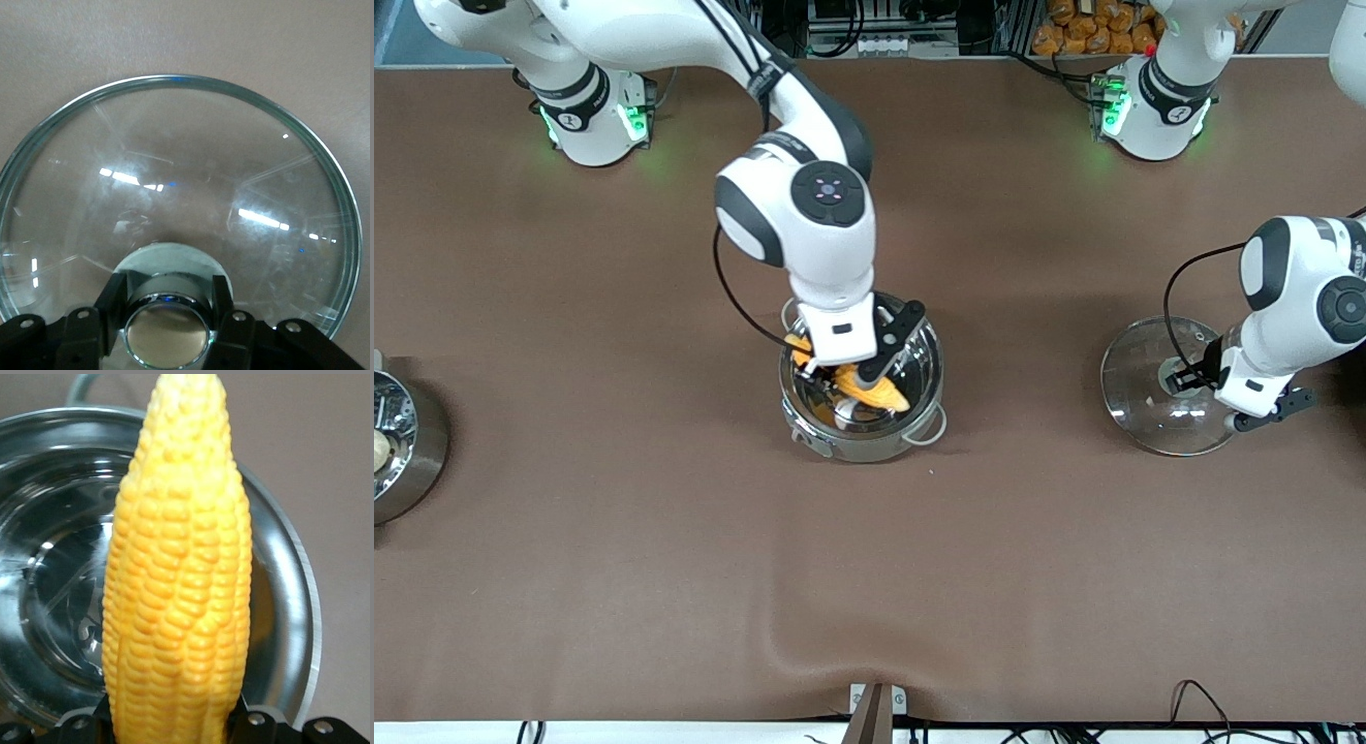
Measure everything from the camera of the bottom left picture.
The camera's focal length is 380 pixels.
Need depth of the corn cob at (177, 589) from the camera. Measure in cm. I'd estimate 10.6 centimetres.
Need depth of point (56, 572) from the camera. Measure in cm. I'd estimate 27.0 centimetres.
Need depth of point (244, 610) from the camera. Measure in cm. I'd estimate 11.3 centimetres.
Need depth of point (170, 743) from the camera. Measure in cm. I'd estimate 11.8 centimetres.
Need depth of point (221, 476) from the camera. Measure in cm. I'd estimate 10.0 centimetres.
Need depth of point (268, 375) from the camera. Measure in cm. I'd estimate 30.9 centimetres.
